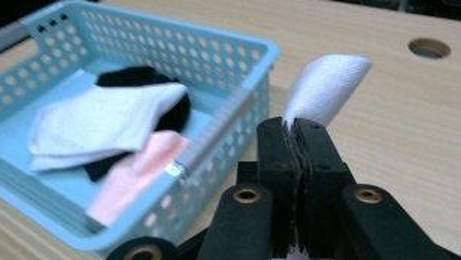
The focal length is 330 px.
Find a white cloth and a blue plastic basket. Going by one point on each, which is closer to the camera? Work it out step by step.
White cloth: pixel (96, 126), depth ≈ 30.4 cm
Blue plastic basket: pixel (96, 38), depth ≈ 41.0 cm
Comparison: 30.4 < 41.0
Closer: white cloth
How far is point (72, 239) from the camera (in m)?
0.165
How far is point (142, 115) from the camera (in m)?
0.298
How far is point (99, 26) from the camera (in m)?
0.390
